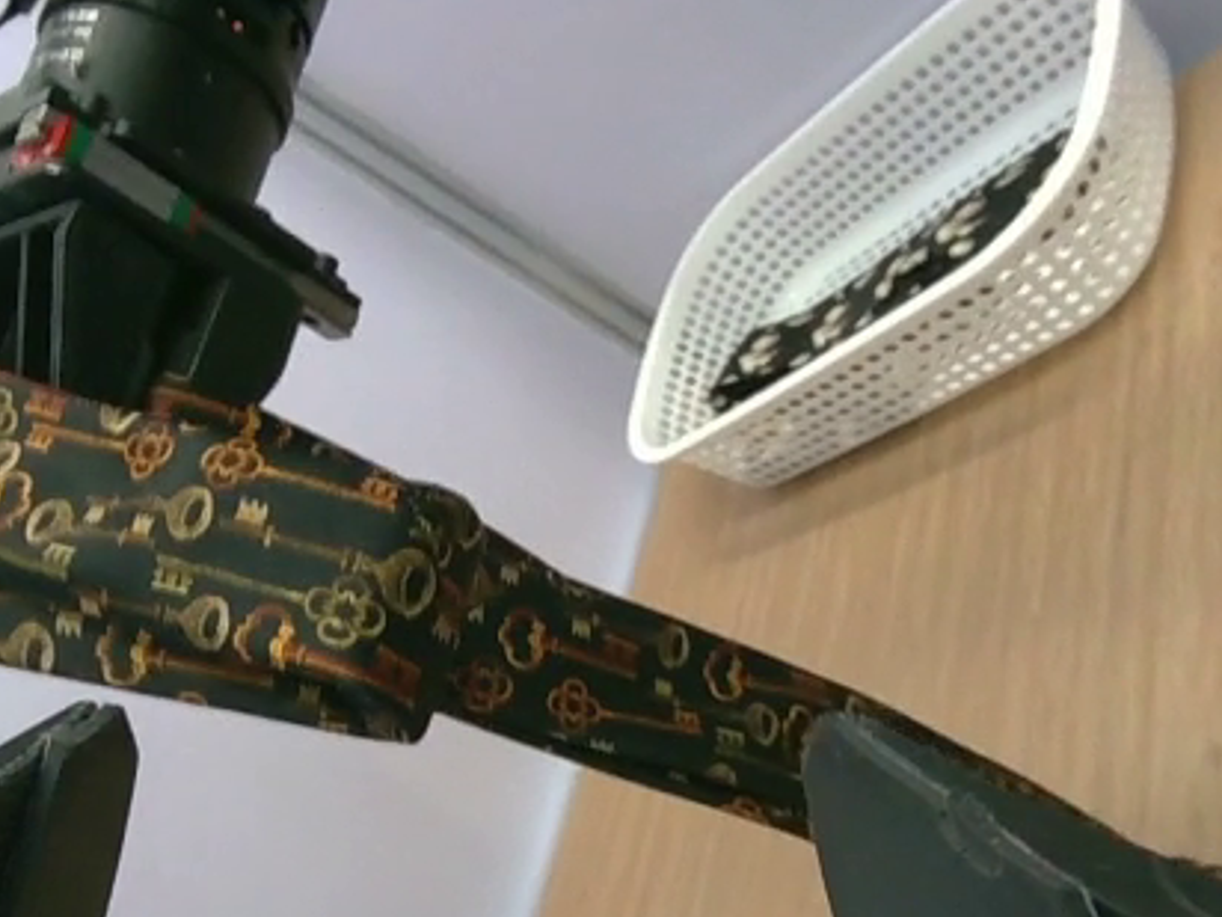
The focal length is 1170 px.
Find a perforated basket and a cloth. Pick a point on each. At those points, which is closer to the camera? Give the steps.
Perforated basket: at (1042, 54), depth ≈ 65.7 cm
Cloth: at (185, 547), depth ≈ 19.8 cm
Comparison: 19.8 < 65.7
Answer: cloth
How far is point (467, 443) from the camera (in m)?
0.885
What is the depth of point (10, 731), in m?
0.679
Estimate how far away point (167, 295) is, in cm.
23.0
